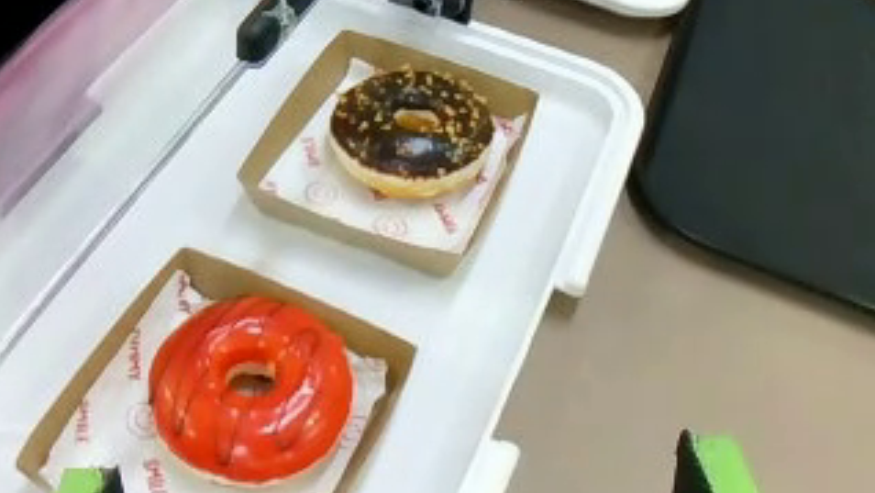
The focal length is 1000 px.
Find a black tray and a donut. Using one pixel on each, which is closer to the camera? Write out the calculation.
Black tray: at (824, 144), depth: about 61.6 cm
Donut: at (249, 381), depth: about 45.4 cm
Compare the depths: 45.4 < 61.6
Answer: donut
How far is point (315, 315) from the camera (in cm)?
47.5
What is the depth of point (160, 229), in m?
0.54
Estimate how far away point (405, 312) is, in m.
0.51
